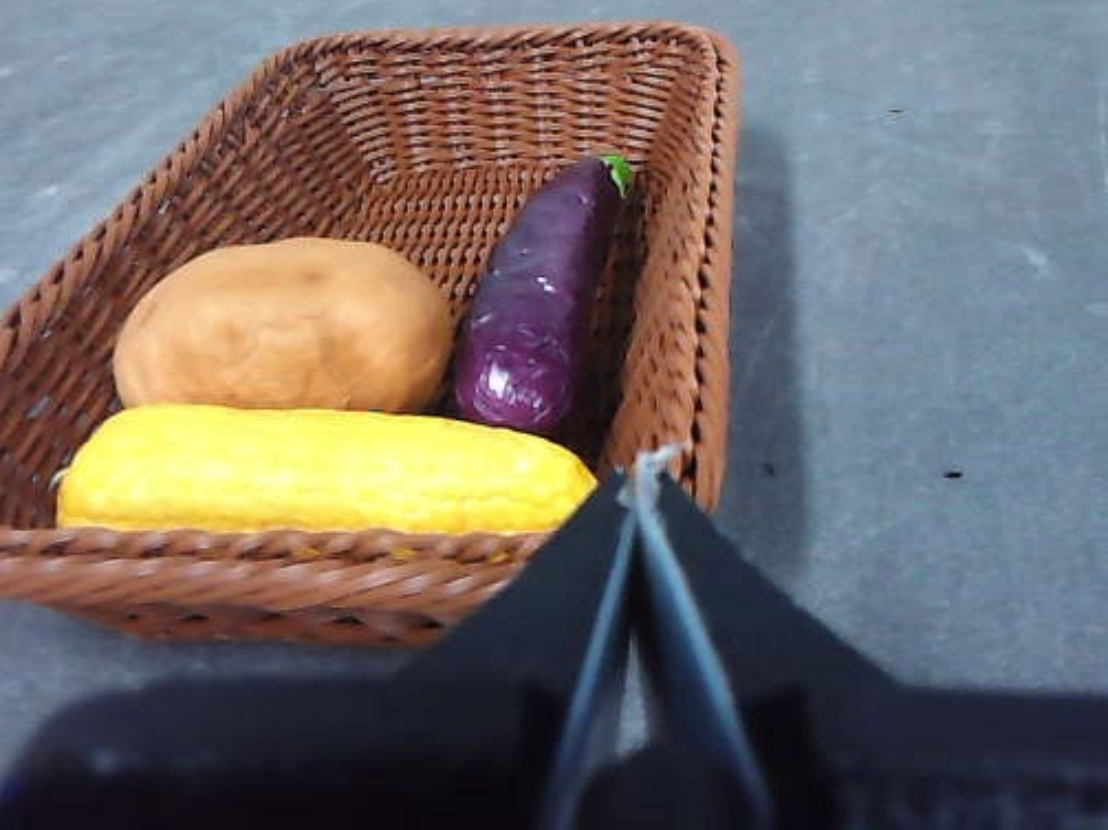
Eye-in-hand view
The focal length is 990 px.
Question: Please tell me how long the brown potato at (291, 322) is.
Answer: 8.5 centimetres.

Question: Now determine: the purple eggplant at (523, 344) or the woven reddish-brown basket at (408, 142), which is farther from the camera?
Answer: The woven reddish-brown basket.

